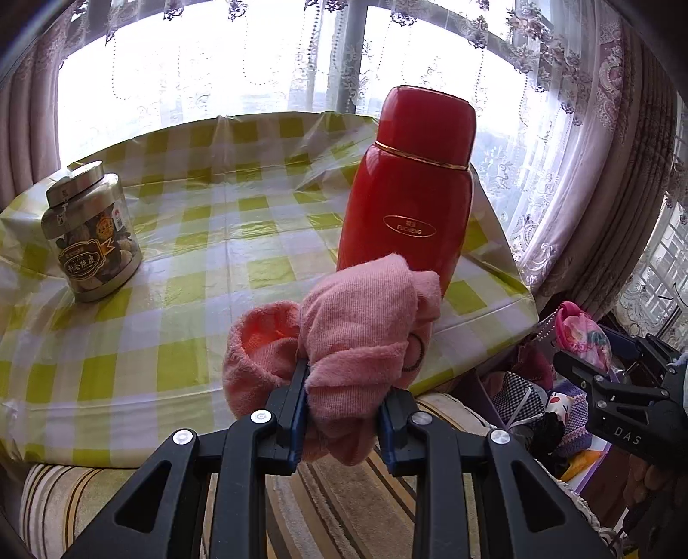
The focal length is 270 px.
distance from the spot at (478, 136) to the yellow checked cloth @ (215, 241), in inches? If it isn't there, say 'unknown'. About 34.6 in.
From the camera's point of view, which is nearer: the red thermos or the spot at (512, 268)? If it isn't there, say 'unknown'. Going with the red thermos.
